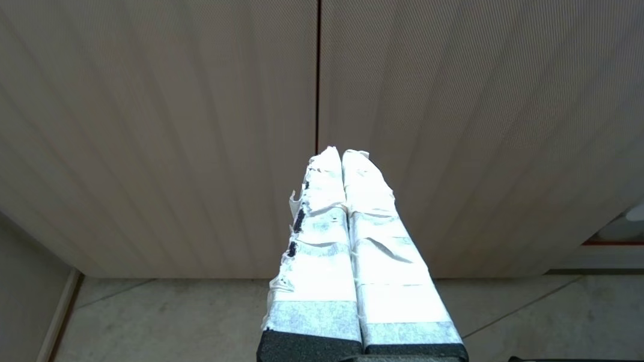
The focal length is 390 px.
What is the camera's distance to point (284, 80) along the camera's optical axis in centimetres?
33.8

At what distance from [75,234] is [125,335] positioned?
246 millimetres

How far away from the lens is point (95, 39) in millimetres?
301

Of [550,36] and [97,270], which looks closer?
[550,36]

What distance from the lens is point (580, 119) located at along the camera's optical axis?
1.277 ft

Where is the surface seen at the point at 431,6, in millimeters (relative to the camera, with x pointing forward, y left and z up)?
(286, -78, 126)

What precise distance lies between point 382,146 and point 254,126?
0.442ft

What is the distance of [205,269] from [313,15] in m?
0.525

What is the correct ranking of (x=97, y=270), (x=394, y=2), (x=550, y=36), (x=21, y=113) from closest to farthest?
1. (x=394, y=2)
2. (x=550, y=36)
3. (x=21, y=113)
4. (x=97, y=270)

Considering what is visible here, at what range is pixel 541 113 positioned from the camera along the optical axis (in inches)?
14.99

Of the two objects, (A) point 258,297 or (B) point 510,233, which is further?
(A) point 258,297

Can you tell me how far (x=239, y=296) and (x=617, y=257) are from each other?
71.6 centimetres

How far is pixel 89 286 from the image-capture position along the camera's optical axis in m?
0.751

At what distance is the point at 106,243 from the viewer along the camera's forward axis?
1.945ft

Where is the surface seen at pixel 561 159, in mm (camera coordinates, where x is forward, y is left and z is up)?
(442, -266, 23)

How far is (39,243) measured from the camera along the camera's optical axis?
0.650 meters

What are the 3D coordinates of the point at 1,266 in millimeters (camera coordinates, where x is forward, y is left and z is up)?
(571, 490, -130)

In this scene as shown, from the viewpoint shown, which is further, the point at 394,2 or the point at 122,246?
the point at 122,246

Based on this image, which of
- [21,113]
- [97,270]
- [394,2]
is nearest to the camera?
[394,2]

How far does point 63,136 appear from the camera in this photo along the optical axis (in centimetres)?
39.1

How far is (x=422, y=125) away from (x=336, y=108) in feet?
0.289

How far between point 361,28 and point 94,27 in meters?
0.204

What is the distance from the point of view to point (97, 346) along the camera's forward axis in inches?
27.09
